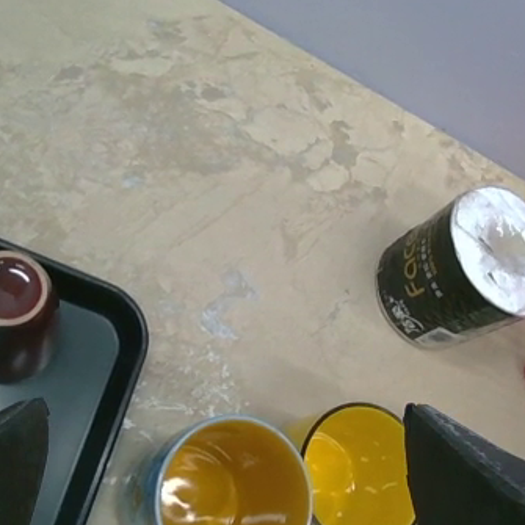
[request] Which side of the frame, left or right, is free of the yellow mug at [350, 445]?
[reply] Left.
[request] After mirroring the image left-to-right, on which side of the gripper, right or left, would the yellow mug sit?
[reply] Left.
